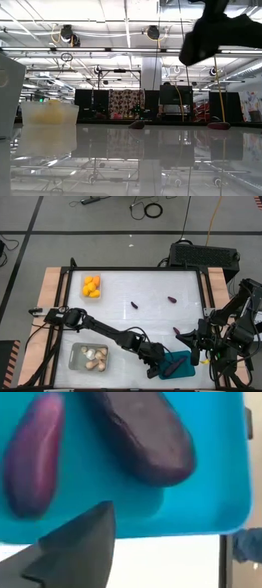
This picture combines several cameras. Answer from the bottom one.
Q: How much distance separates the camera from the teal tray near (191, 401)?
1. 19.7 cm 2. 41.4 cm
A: 1
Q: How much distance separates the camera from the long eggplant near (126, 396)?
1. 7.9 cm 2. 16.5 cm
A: 2
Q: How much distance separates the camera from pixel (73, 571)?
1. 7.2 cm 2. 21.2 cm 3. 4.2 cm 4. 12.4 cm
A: 1
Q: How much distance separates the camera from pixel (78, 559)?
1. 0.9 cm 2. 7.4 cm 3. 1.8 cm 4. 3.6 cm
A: 2
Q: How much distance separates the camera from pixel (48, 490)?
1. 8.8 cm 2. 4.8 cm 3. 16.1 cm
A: 3
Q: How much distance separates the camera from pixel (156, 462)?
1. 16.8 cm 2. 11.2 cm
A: 1
